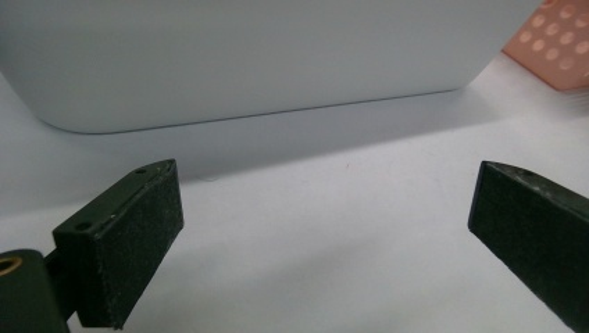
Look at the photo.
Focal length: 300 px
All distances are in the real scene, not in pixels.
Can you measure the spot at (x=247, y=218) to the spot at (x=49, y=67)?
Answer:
About 9.1 centimeters.
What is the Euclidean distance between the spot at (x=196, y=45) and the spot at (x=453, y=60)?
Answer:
About 16.5 centimeters.
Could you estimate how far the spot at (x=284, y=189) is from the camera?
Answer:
About 14.2 centimeters.
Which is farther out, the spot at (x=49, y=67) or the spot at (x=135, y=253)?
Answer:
The spot at (x=49, y=67).
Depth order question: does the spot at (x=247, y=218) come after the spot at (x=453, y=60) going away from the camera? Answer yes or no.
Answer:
No.
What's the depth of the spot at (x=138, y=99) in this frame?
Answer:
About 12.3 centimeters.
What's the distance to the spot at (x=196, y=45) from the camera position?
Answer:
About 11.4 centimeters.
